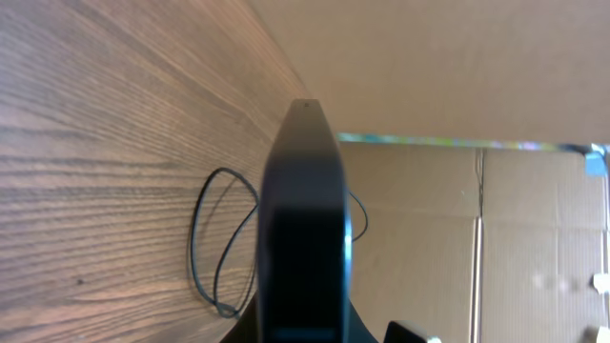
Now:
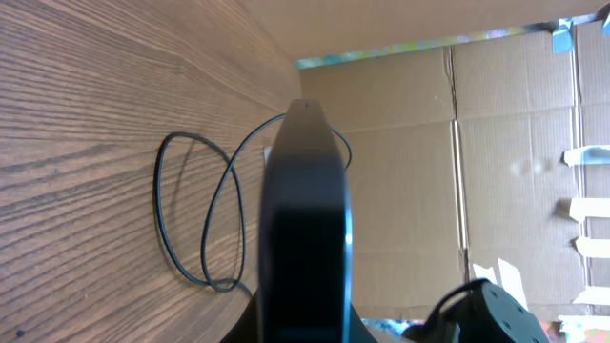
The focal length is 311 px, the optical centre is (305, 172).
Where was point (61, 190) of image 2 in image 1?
[137, 187]
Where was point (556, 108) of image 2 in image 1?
[586, 228]
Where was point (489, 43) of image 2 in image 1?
[521, 153]
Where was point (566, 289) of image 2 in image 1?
out of view
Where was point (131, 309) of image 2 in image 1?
[150, 298]
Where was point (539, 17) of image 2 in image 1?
[573, 136]
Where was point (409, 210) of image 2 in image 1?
[420, 298]
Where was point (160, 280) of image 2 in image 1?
[178, 284]
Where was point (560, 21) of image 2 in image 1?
[593, 146]
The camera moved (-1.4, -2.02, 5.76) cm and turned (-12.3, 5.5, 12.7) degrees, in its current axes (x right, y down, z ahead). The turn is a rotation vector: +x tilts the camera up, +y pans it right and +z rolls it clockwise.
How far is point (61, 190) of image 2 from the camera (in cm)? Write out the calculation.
In image 1: (137, 187)
Lens distortion: small
Without the rotation = (137, 187) rotated by (12.3, -5.5, -12.7) degrees = (97, 162)
Disparity in x = 97 - 61 = 36 px
Pixels from centre = 97 - 305 = -208 px
Depth = (focal length * move right - pixels from centre * move ahead) / disparity = (311 * (-1.4) - (-208) * 5.76) / 36 = (-435.4 - (-1198.08)) / 36 = 762.68 / 36 = 21.2 cm
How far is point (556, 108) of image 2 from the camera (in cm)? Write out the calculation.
In image 1: (586, 228)
Lens distortion: small
Without the rotation = (586, 228) rotated by (12.3, -5.5, -12.7) degrees = (535, 104)
Disparity in x = 535 - 556 = -21 px
Pixels from centre = 535 - 305 = 230 px
Depth = (focal length * move right - pixels from centre * move ahead) / disparity = (311 * (-1.4) - 230 * 5.76) / (-21) = (-435.4 - 1324.8) / (-21) = -1760.2 / (-21) = 83.8 cm
